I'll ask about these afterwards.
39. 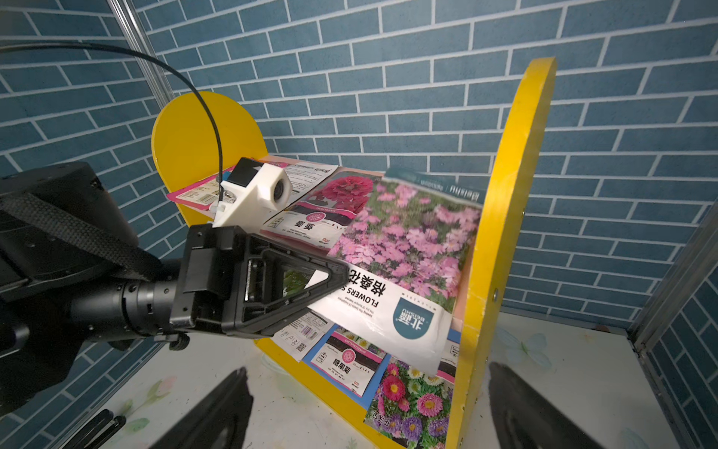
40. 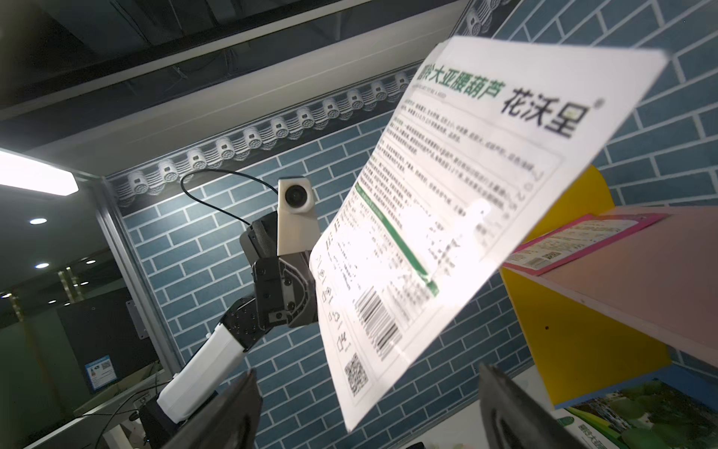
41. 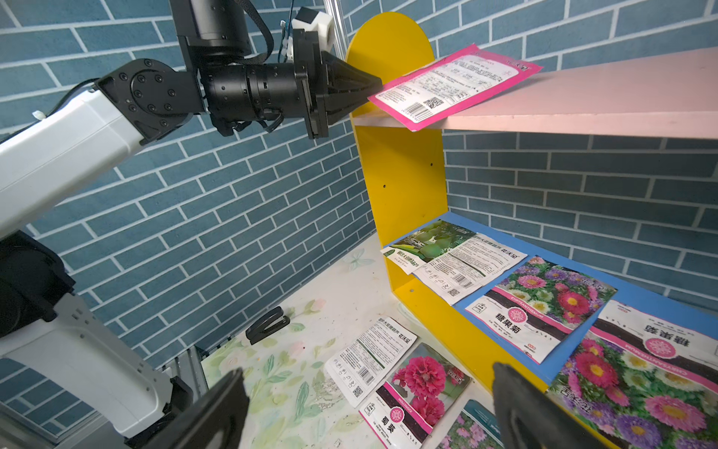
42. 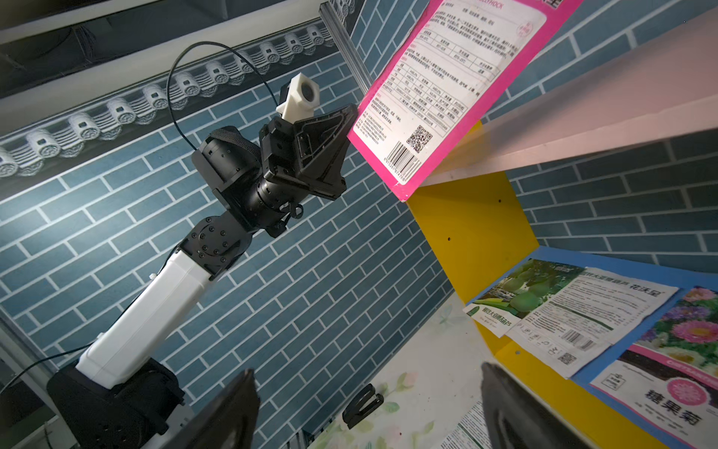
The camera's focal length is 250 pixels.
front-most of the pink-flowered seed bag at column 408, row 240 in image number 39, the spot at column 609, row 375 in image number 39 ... The pink-flowered seed bag at column 408, row 240 in image number 39.
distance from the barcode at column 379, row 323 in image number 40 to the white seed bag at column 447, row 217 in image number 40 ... 5.6 centimeters.
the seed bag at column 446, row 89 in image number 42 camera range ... 20.1 centimeters.
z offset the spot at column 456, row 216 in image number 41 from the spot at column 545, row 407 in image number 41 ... 55.6 centimeters.
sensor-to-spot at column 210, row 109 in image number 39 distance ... 45.9 centimeters.
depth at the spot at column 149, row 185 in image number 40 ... 65.3 centimeters.
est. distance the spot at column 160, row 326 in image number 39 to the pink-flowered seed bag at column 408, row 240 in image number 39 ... 19.5 centimeters.
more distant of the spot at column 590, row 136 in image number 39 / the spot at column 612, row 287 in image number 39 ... The spot at column 612, row 287 in image number 39.
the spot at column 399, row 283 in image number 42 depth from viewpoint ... 85.3 centimeters.
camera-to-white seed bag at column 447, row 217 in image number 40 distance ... 9.8 centimeters.
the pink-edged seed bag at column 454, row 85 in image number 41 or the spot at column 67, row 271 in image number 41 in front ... The pink-edged seed bag at column 454, row 85 in image number 41.
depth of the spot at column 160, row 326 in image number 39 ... 17.6 centimeters.
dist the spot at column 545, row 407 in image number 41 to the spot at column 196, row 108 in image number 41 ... 35.5 centimeters.
